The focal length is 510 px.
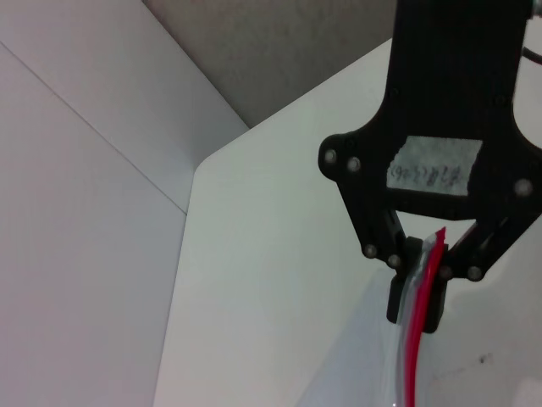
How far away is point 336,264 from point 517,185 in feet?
0.908

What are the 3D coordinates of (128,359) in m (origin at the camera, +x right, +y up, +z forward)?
(-0.126, -0.141, 0.478)

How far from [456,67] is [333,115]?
42.3cm

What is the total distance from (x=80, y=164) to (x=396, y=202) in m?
0.416

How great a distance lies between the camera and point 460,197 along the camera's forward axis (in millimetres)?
153

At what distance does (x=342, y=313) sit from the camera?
0.382 m

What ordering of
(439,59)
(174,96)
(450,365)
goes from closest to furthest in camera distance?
(439,59) → (450,365) → (174,96)

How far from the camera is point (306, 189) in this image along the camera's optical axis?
0.511m

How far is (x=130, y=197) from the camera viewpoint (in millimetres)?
561

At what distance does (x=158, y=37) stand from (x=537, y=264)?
58.8 centimetres

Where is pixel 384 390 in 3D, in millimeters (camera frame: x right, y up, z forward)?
(74, -115, 323)

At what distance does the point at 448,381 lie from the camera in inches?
11.74

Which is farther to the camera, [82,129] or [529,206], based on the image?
[82,129]

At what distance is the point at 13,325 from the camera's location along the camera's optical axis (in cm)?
39.5

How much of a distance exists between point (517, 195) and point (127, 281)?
1.402ft

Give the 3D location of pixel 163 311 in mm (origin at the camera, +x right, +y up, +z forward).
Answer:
(-107, -111, 541)

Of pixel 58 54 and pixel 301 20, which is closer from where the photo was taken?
pixel 58 54

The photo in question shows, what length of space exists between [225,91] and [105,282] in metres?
0.436

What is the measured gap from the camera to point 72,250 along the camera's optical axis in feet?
1.531

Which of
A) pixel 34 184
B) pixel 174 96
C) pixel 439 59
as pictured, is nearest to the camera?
pixel 439 59

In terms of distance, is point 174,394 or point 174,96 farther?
point 174,96

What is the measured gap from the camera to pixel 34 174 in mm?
459

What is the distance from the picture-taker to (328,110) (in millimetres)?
576
